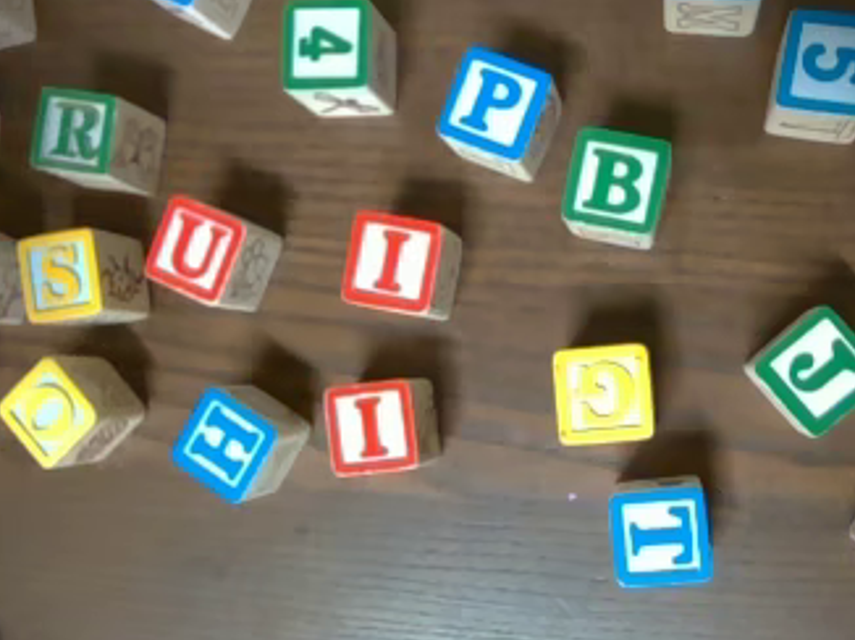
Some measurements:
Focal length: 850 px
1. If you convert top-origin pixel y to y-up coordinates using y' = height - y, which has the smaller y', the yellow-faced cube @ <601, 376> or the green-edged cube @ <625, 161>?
The yellow-faced cube
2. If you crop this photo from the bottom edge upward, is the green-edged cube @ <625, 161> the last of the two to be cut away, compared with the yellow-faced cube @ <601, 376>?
Yes
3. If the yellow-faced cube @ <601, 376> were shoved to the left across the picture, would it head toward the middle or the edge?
The middle
